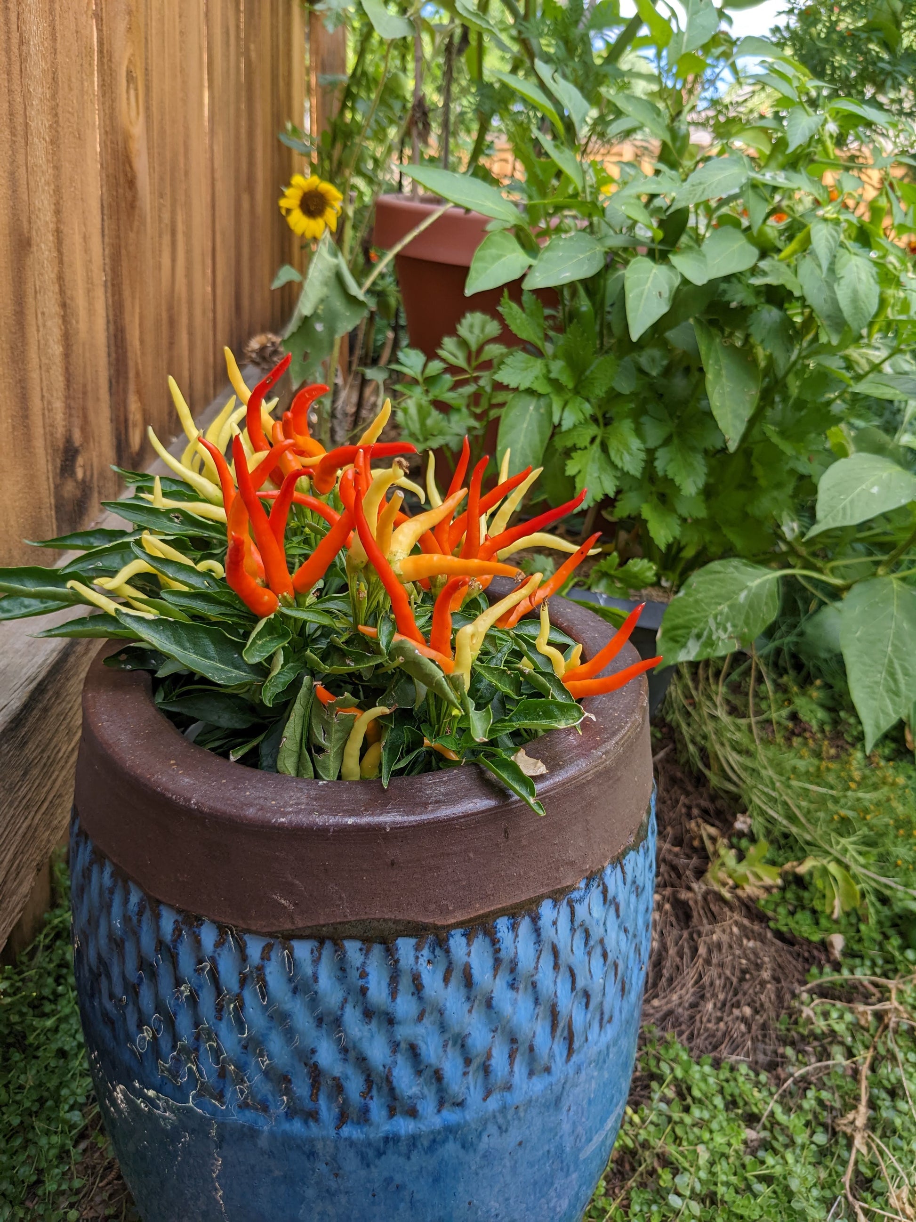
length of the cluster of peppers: 10.5 inches.
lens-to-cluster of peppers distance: 26.6 inches.
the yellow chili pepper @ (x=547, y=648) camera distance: 28.3 inches.
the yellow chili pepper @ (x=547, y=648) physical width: 0.3 inches.
